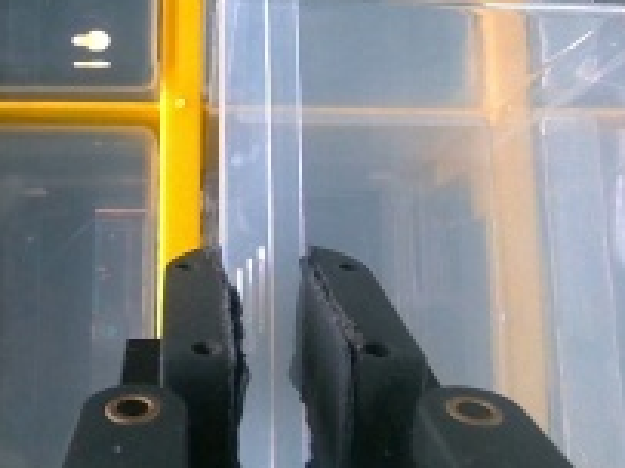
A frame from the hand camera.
| the spot at column 118, row 315 camera distance (cm) | 18.5 |
| the spot at column 84, row 263 distance from lens (cm) | 18.5 |
| the spot at column 186, row 186 range from camera (cm) | 18.6 |
| the spot at column 10, row 444 distance from lens (cm) | 17.6 |
